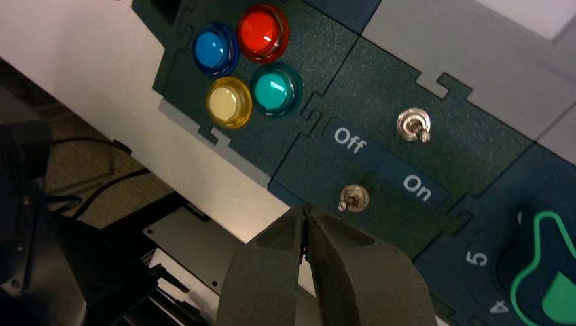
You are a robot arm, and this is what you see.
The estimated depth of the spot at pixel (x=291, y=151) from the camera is 7.0 inches.
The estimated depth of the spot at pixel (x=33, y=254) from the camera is 10.4 inches.
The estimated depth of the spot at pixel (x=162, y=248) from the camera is 18.3 inches.
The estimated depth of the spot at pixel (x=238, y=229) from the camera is 12.4 inches.
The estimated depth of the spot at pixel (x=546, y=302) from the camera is 5.2 inches.
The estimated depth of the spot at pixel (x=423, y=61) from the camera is 5.6 inches.
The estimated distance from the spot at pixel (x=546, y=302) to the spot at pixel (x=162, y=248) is 18.5 inches.
